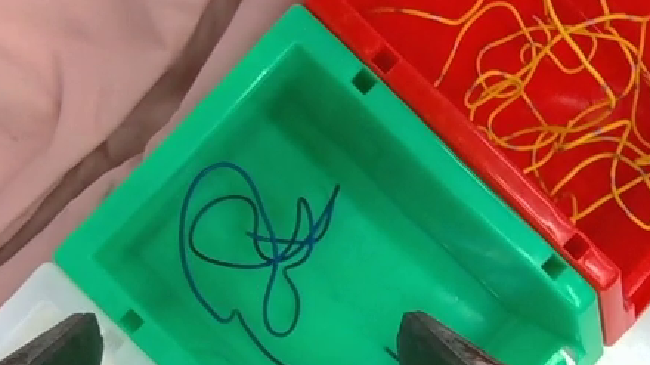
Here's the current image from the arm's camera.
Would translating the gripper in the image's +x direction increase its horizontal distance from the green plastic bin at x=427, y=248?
nope
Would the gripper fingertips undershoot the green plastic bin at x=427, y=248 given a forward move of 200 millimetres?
nope
